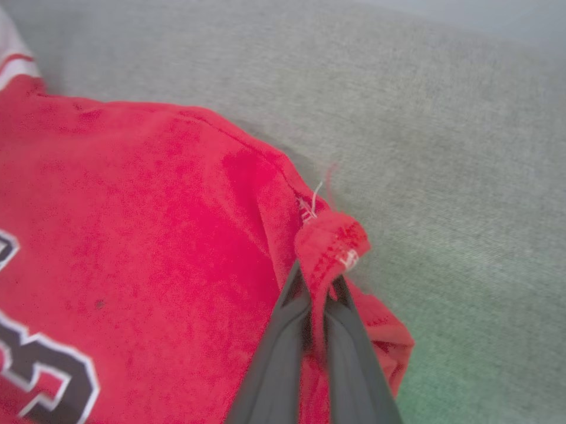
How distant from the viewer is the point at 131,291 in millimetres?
147

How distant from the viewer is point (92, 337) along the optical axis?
5.59 inches

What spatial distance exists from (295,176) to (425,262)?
0.251 feet

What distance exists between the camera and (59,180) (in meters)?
0.178

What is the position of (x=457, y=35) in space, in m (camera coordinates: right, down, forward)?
(0.117, -0.119, 0.190)

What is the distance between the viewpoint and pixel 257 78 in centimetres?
20.0

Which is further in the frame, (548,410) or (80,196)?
(80,196)

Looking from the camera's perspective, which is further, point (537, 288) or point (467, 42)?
point (467, 42)

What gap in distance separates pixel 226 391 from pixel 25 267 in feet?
0.419

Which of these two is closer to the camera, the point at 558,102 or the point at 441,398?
the point at 441,398

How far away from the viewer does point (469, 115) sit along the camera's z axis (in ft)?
0.524

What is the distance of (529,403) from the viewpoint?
0.334 ft

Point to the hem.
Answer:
[350, 257]

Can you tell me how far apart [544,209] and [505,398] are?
0.299ft

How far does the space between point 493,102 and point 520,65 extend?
0.040 meters

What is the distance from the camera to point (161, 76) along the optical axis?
0.218 meters

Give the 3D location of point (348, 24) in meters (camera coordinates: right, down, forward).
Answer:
(0.047, -0.134, 0.211)

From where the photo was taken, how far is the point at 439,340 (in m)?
0.117
